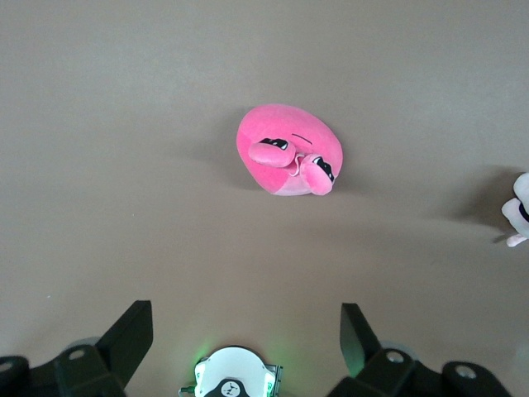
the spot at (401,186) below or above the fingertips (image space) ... Above.
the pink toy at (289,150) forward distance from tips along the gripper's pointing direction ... 27 centimetres.
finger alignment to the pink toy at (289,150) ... Right 4 centimetres and up 11 centimetres.
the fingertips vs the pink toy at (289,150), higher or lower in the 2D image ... Lower.
